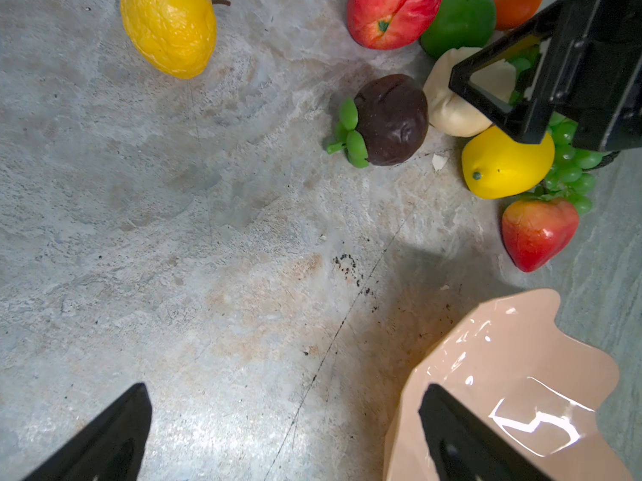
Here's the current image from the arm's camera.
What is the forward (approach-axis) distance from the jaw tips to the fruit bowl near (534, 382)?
11.4 cm
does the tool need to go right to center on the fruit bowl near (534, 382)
yes
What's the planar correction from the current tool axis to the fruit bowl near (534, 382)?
23.2 cm to the right, 14.5 cm down
